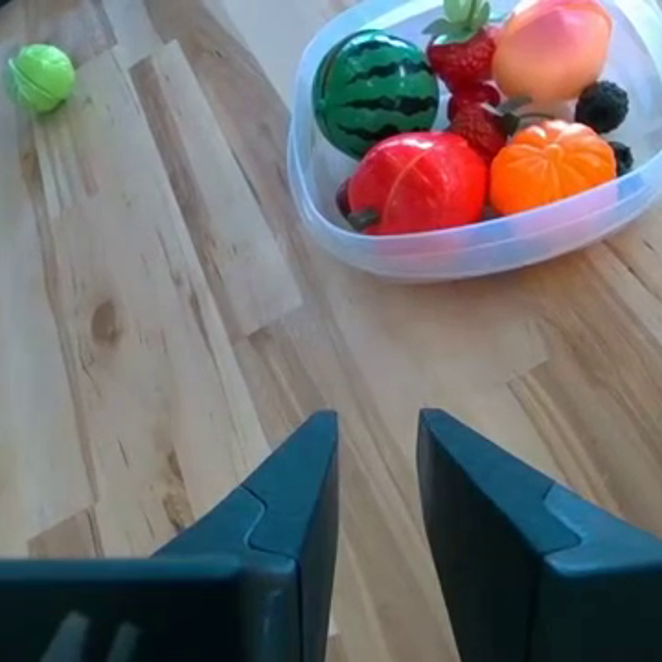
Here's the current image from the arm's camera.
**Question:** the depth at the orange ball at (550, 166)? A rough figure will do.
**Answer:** I'd estimate 26 cm.

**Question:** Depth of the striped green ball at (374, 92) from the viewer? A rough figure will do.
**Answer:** It's 29 cm away.

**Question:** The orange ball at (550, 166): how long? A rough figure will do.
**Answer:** It comes to about 5 cm.

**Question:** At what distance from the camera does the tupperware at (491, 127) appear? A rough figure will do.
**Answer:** Roughly 28 cm.

